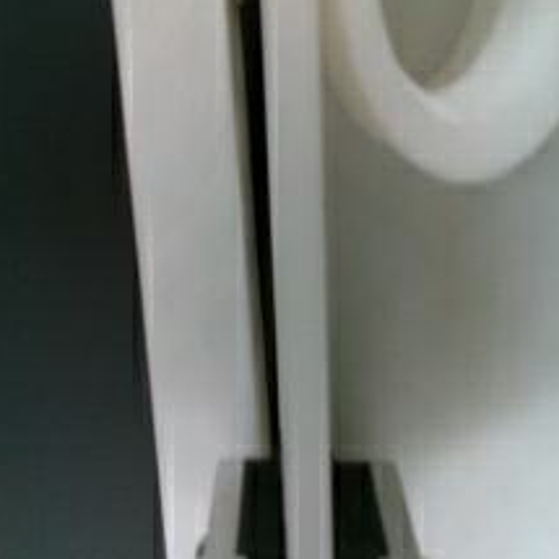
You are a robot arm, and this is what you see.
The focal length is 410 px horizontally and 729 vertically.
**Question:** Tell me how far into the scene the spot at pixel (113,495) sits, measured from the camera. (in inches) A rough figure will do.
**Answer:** 5 inches

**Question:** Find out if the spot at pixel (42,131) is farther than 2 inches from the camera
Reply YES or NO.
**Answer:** YES

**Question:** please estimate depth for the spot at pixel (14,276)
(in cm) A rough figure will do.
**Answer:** 11 centimeters

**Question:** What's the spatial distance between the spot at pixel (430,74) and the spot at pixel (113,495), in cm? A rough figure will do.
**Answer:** 11 centimeters

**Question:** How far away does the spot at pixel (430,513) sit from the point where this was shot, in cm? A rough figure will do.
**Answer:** 12 centimeters

